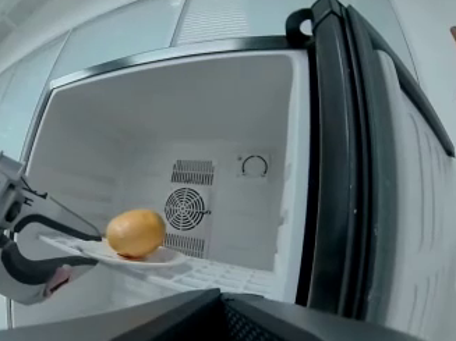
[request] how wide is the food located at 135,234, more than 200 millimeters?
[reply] No
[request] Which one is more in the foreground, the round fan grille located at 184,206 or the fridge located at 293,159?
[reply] fridge
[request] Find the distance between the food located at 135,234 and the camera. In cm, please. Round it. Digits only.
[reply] 23
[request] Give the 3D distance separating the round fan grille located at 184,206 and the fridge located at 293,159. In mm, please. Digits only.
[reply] 265
